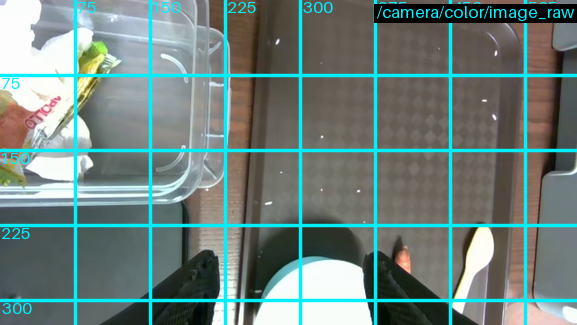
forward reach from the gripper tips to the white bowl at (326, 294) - 0.103 m
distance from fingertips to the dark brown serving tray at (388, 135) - 0.244 m
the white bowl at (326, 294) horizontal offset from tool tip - right 0.030 m
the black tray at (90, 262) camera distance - 0.243 m
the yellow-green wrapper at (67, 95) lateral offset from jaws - left 0.157 m
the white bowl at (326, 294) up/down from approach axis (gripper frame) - down 0.136 m
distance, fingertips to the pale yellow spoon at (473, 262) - 0.324 m
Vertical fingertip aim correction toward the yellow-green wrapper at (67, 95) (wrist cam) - up
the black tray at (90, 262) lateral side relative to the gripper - left
